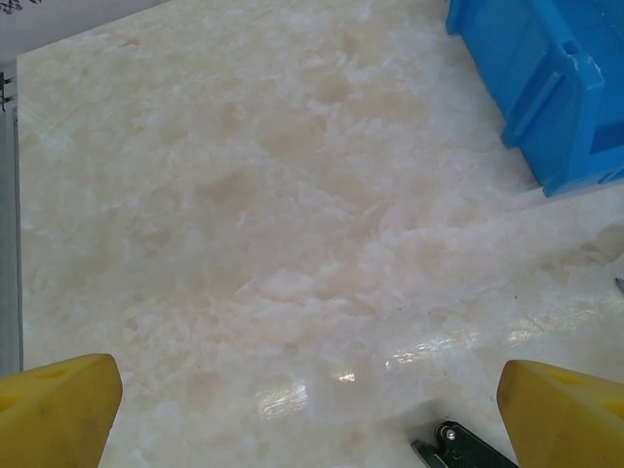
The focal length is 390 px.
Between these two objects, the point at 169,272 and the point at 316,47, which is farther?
the point at 316,47

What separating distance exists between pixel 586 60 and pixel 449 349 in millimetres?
214

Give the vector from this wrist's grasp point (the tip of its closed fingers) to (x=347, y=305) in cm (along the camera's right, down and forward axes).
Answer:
(3.4, 2.3, 22.7)

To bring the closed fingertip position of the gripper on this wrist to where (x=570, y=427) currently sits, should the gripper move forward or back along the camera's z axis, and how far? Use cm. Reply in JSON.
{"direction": "back", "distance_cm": 2.2}

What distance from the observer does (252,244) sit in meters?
0.350

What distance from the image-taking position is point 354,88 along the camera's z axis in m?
0.384

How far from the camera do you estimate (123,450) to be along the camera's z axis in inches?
12.29

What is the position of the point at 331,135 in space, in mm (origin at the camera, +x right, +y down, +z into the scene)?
(25, -99, 372)

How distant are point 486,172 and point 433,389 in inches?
7.48

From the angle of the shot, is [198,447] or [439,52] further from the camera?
[439,52]

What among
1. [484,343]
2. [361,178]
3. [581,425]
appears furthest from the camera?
[361,178]

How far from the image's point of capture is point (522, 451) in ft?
0.284

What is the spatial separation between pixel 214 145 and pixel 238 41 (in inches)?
5.22

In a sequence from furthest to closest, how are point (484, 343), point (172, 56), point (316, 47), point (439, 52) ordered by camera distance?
point (172, 56)
point (316, 47)
point (439, 52)
point (484, 343)

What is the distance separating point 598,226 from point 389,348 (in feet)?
0.646

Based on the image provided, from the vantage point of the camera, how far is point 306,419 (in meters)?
0.299

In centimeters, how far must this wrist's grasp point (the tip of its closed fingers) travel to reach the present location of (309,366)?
22.8

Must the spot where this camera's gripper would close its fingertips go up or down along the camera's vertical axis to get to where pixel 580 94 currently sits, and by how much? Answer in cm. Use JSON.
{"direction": "up", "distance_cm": 12.2}

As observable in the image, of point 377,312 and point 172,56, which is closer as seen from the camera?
point 377,312

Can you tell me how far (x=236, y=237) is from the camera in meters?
0.354

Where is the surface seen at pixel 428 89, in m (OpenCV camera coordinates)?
(0.120, -0.144, 0.371)

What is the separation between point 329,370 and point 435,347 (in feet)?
0.282

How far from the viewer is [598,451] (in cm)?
6.6

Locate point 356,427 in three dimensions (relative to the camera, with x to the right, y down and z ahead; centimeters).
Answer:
(3.9, 14.5, 29.1)

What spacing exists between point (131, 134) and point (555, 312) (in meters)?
0.433

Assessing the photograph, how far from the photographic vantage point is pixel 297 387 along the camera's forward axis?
0.307m

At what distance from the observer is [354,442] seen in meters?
0.289
